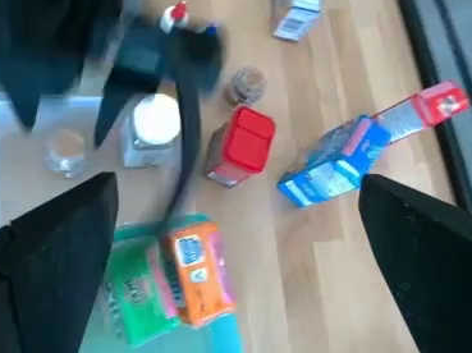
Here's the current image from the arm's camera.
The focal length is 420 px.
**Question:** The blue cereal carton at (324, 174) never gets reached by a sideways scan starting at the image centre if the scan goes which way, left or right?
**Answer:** left

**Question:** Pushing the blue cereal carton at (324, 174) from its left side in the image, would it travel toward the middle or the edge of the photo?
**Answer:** the edge

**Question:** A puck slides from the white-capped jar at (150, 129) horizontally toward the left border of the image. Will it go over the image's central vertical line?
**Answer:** no

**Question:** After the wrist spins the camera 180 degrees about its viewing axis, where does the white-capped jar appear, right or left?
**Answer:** right

